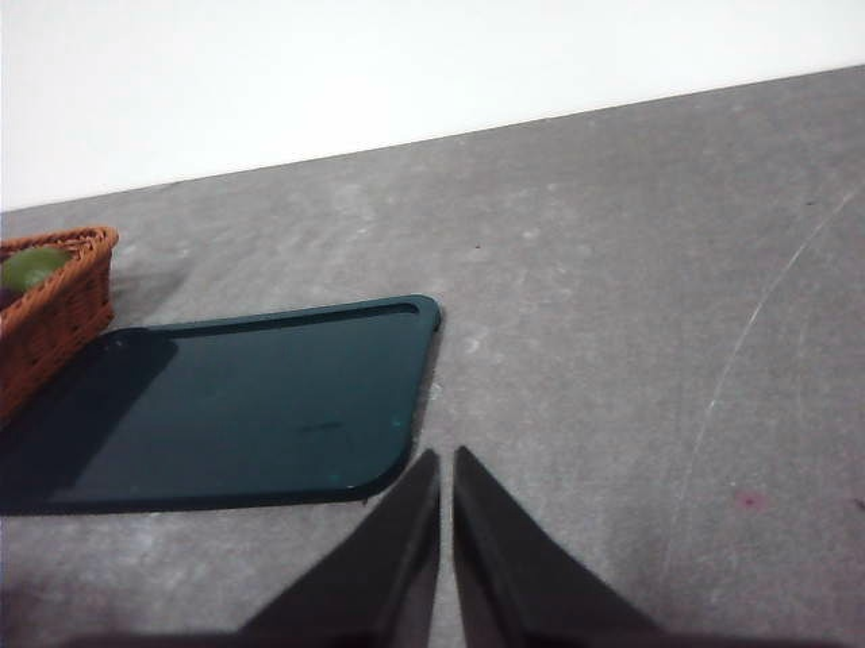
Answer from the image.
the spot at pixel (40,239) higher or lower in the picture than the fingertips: Higher.
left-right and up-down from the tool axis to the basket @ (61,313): 0.267 m left and 0.077 m down.
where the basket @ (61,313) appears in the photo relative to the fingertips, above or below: Above.
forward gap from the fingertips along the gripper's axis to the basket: 0.298 m.
